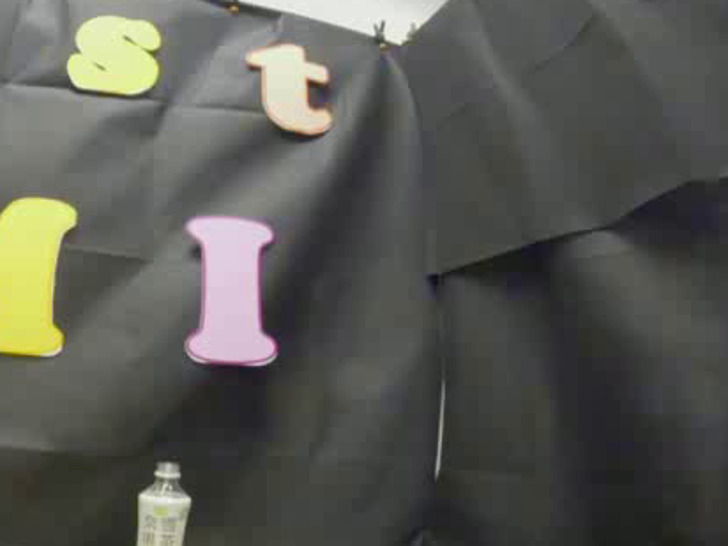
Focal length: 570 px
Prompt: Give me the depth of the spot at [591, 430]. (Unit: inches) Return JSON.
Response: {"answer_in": 30.2}

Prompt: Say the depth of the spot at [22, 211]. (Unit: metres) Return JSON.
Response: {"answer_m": 0.840}

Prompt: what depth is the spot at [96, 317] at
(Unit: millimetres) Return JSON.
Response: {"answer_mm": 842}

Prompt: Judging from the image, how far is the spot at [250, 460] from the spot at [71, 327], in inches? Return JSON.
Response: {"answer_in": 15.4}

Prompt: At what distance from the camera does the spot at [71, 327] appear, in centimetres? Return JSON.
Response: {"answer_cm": 81.4}

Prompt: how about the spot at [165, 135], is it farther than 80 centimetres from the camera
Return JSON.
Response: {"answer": true}

